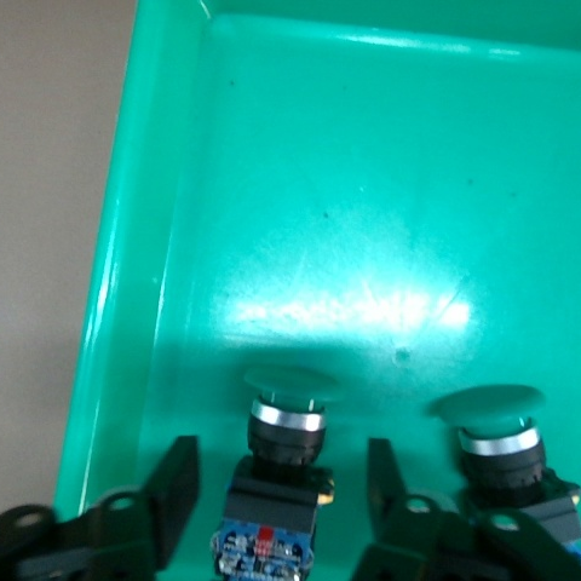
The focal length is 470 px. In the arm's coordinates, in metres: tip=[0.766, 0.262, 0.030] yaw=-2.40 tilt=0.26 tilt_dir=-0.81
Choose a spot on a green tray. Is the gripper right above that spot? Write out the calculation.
Green tray: pixel (416, 200)
Spot straight below the gripper: (286, 459)
Error right in the picture: about 0.057 m
Error up in the picture: about 0.105 m
Picture right, in the arm's axes = (cos(yaw), sin(yaw)) = (cos(-2.40), sin(-2.40)) = (-0.737, -0.675)
Picture up, in the arm's axes = (-sin(yaw), cos(yaw)) = (0.675, -0.737)
Move = error right * picture right + error up * picture up = 0.057 * (-0.737, -0.675) + 0.105 * (0.675, -0.737) = (0.029, -0.116) m
New position = tip + move = (0.766, 0.262) + (0.029, -0.116) = (0.795, 0.146) m
Distance to move = sqrt(0.029^2 + (-0.116)^2) = 0.120 m
Lined up (within 0.02 m)? 0.120 >= 0.02, so no
